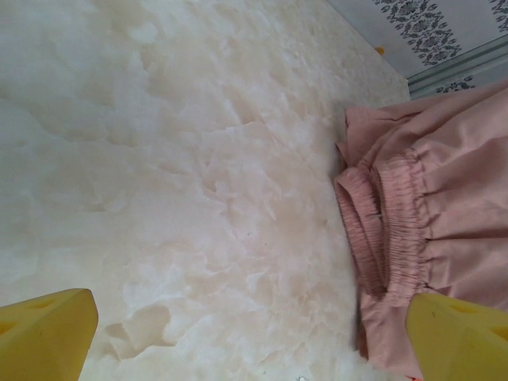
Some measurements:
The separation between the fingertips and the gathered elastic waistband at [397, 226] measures 27.0 cm.
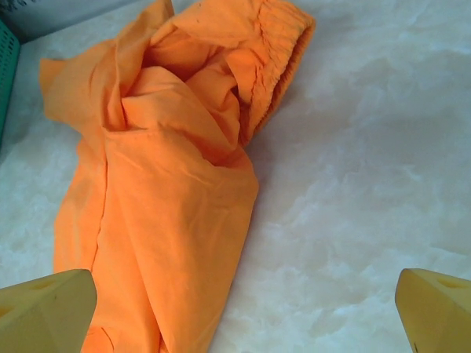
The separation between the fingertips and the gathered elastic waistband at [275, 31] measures 19.7 cm.
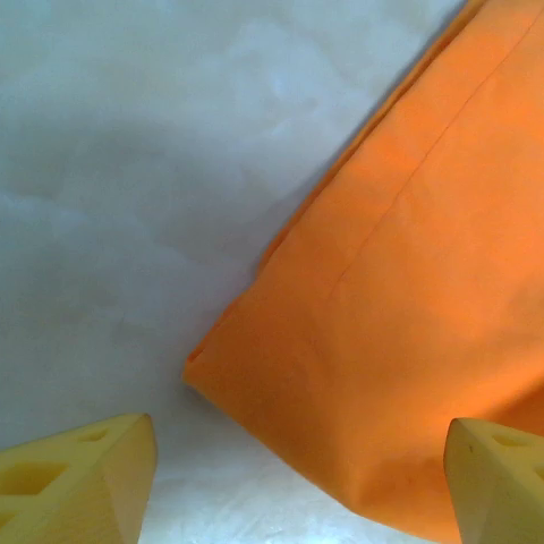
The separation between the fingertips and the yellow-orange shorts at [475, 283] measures 8.9 cm.
